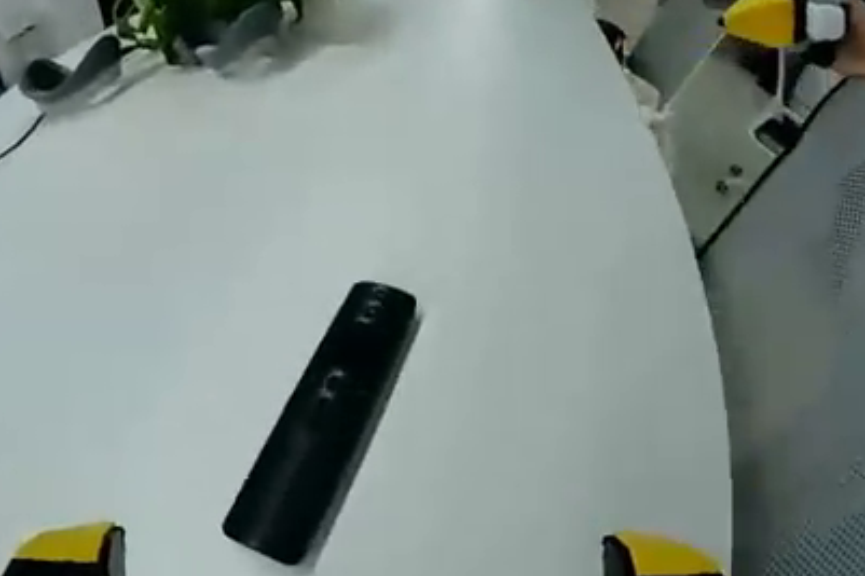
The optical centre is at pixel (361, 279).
Q: Where is the long black remote control located with respect to the camera? Answer as x, y, z in inches, with axes x right, y down, z forward.
A: (-1.4, 3.3, 7.3)
